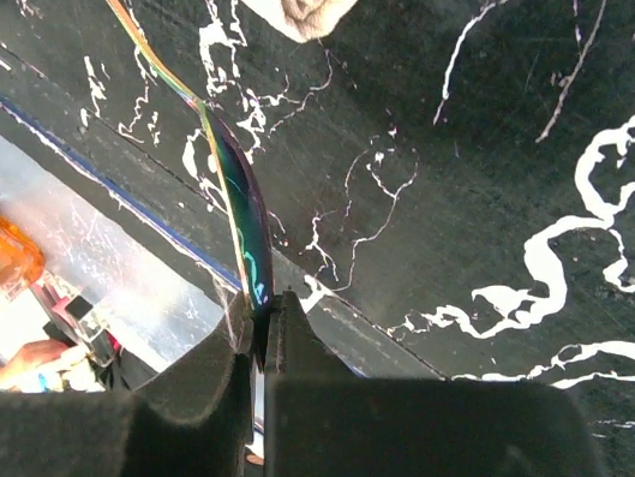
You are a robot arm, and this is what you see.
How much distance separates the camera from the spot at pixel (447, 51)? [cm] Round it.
around 14 centimeters
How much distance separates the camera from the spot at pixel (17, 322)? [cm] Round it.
around 97 centimeters
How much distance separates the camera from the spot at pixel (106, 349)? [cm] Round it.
around 89 centimeters
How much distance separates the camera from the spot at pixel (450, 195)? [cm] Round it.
around 17 centimeters
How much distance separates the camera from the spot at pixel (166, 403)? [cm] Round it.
around 4 centimeters
